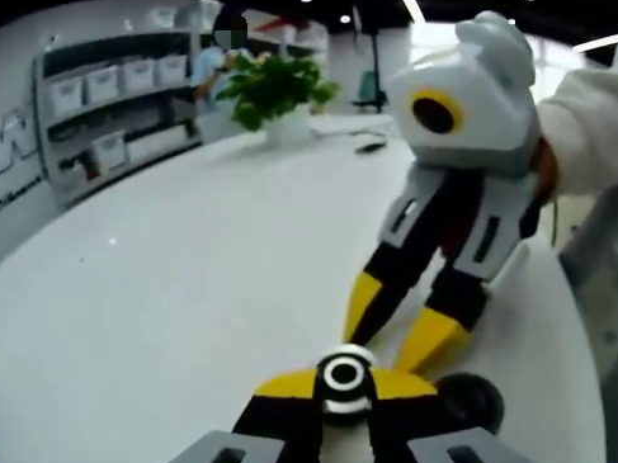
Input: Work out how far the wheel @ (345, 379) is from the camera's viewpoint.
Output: approx. 11.3 cm
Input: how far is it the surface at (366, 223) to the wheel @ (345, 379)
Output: approx. 20.3 cm
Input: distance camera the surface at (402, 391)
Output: approx. 7.9 cm
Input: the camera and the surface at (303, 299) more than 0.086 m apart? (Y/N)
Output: Y
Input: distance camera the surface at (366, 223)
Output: approx. 29.4 cm
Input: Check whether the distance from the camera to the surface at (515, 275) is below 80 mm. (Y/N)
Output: N
